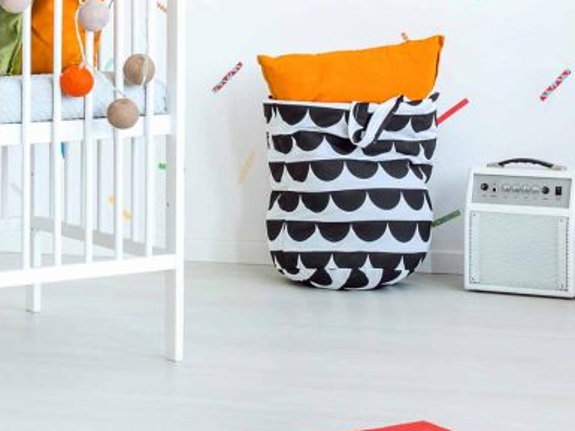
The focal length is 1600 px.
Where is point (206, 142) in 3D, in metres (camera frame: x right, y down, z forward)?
(-0.19, -0.18, 3.89)

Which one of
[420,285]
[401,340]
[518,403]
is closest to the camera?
[518,403]

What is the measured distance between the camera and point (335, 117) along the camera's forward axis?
3424mm

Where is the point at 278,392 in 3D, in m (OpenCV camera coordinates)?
(-0.01, 0.28, 2.54)

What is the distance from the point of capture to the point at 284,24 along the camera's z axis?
12.5 ft

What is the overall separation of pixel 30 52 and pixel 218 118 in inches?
47.5

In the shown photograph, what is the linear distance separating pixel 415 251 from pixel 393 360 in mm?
738

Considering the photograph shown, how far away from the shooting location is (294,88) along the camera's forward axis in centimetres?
356

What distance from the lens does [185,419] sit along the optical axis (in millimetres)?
2380

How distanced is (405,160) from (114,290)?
0.68m

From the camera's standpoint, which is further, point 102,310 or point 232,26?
point 232,26

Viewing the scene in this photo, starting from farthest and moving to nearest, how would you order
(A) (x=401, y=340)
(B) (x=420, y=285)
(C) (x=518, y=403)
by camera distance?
(B) (x=420, y=285), (A) (x=401, y=340), (C) (x=518, y=403)

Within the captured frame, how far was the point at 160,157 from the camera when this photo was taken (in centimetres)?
396

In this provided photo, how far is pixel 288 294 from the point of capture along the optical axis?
344cm

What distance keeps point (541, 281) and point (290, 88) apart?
0.70 metres

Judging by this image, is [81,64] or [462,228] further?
[462,228]

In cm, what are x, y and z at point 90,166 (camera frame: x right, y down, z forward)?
(-33, -8, 271)

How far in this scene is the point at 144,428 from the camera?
234 centimetres

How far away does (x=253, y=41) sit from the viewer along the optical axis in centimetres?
383

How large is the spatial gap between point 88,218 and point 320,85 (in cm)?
95

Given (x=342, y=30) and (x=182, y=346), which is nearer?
(x=182, y=346)

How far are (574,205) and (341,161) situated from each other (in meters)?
0.51

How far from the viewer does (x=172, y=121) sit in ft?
9.02
